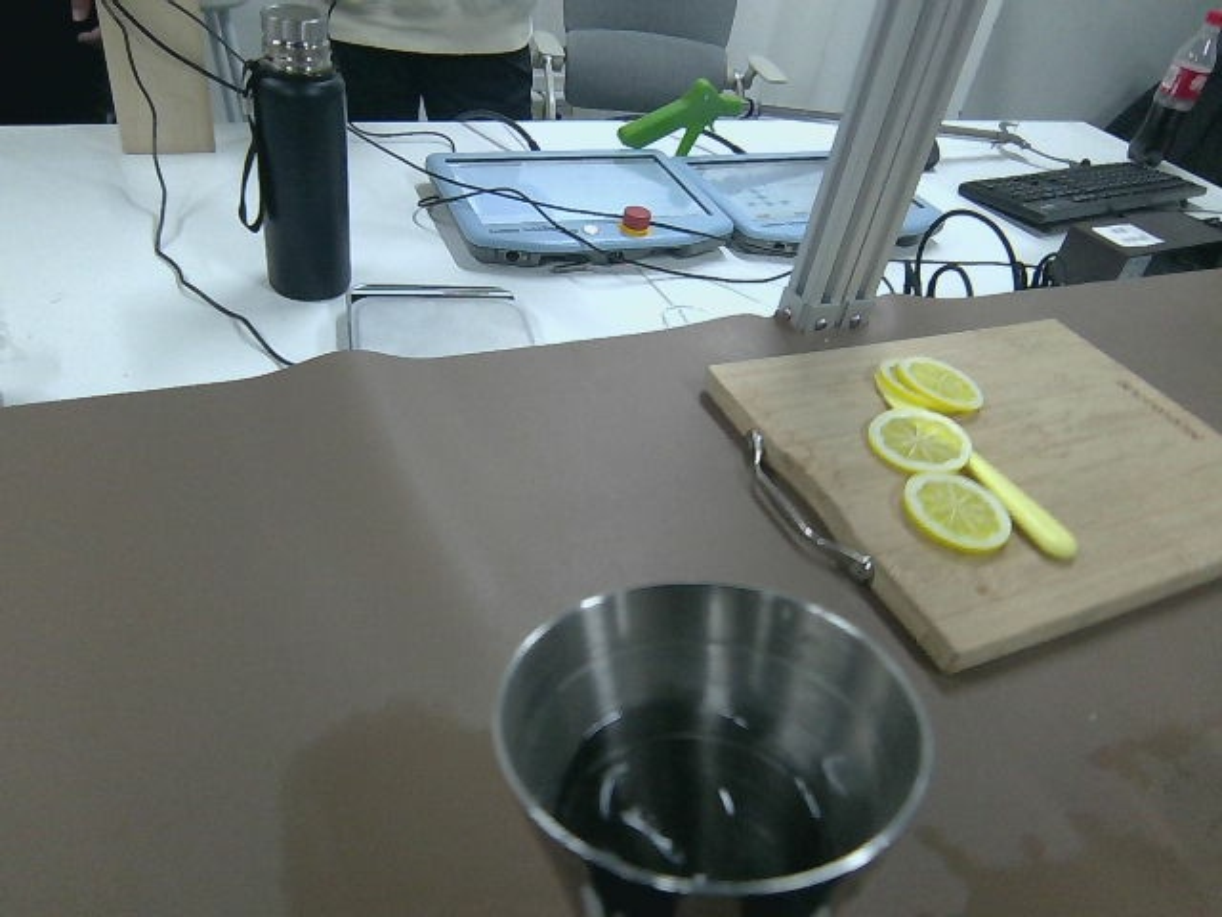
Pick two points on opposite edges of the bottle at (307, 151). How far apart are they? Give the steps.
True size ≈ 6.7 cm
Opposite edges: (258, 153), (346, 150)
Size in pixels = √((346 - 258)² + (153 - 150)²) = 88 px
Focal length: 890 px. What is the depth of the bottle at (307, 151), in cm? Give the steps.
Distance from the camera = focal length × true size / size in pixels = 890 × 6.7 / 88 = 67.8 cm
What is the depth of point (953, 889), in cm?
33.6
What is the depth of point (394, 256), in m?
0.86
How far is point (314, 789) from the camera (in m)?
0.33
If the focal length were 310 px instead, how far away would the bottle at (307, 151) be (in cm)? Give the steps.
Distance from the camera = focal length × true size / size in pixels = 310 × 6.7 / 88 = 23.6 cm
